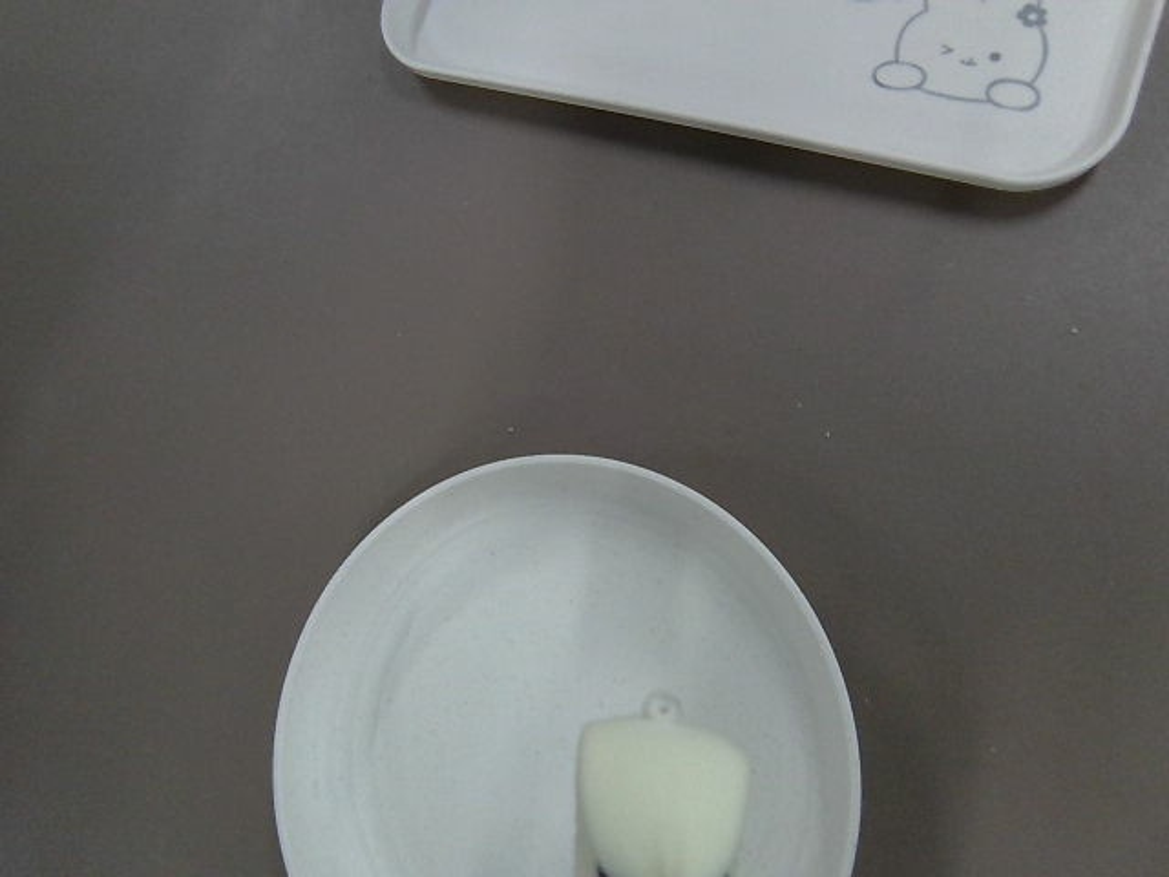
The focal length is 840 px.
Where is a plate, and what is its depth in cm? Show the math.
Location: (541, 592)
Edge pixels: (291, 666), (837, 666)
Size in the image = 837 - 291 = 546 px
Real size ~ 19.2 cm
Distance = focal length * real size / size in the image = 840 * 19.2 / 546 = 29.5 cm
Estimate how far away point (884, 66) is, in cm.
32.7
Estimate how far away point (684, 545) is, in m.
0.297
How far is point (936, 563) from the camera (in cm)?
28.4
